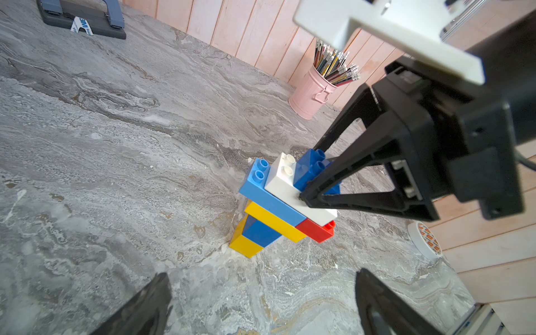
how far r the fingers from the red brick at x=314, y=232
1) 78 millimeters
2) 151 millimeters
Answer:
1
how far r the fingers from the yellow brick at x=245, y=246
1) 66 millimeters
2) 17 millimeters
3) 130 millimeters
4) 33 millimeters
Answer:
3
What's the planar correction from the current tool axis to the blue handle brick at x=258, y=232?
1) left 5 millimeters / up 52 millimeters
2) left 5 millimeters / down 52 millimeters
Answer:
2
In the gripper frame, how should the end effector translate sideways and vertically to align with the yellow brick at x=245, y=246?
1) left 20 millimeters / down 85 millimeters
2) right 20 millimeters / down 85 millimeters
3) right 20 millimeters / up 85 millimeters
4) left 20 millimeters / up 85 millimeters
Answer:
1
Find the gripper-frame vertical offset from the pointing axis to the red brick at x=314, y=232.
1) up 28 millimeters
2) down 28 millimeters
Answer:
2
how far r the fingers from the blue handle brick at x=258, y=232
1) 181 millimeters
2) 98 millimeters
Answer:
2
